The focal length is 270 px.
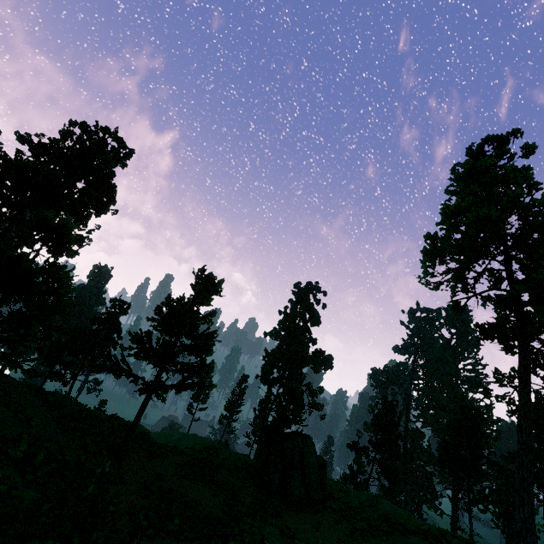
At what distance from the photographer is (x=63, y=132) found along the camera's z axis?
26.2 metres

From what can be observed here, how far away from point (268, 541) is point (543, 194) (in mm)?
24025

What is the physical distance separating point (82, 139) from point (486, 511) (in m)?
99.0

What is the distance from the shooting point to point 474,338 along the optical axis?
7577 centimetres

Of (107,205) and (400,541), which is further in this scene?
(107,205)

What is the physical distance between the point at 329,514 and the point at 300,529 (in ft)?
10.3

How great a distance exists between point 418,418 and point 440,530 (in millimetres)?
71765

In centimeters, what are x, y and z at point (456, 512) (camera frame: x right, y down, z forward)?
(4291, 5615, 6392)

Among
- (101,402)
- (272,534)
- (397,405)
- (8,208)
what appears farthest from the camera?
(397,405)

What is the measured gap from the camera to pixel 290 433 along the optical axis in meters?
18.7

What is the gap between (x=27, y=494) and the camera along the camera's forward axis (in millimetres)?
8132

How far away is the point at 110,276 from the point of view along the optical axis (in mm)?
78313

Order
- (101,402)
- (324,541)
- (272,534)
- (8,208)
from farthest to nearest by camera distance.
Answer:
(101,402), (8,208), (324,541), (272,534)

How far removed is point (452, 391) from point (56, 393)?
3330 inches

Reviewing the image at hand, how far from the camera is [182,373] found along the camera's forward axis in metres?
16.4

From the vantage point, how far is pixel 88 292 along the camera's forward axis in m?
77.7

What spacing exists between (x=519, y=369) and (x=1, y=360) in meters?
24.8

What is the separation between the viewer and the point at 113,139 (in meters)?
27.3

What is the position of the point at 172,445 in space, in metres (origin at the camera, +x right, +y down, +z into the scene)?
(-7.42, 13.02, 20.48)

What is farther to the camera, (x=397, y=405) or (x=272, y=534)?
(x=397, y=405)

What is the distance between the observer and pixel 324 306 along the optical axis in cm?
6433

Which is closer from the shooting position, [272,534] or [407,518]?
[272,534]

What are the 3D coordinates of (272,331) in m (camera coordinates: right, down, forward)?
(0.01, 13.43, 61.03)
